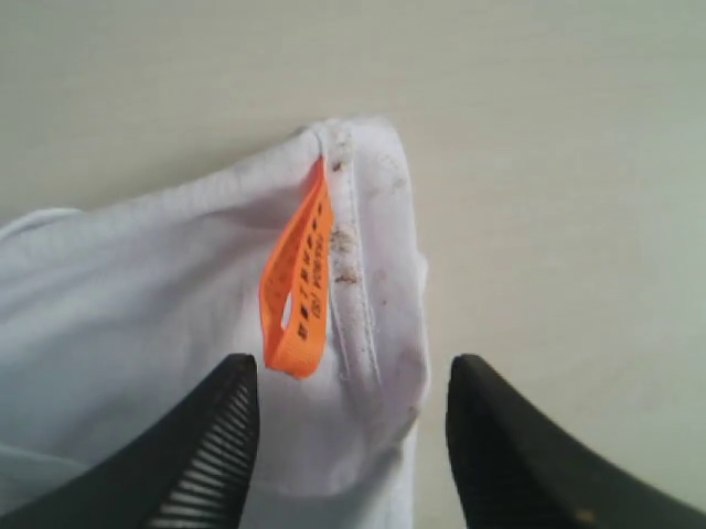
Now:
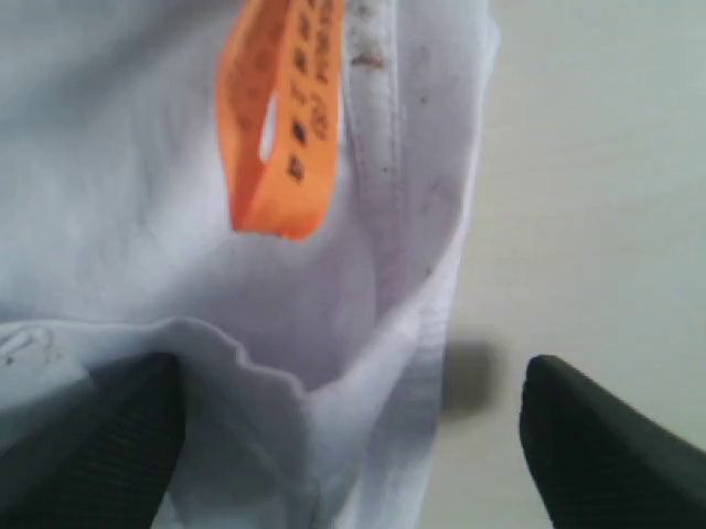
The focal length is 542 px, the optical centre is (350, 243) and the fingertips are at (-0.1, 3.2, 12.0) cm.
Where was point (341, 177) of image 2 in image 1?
[331, 359]
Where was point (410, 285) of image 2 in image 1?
[394, 428]
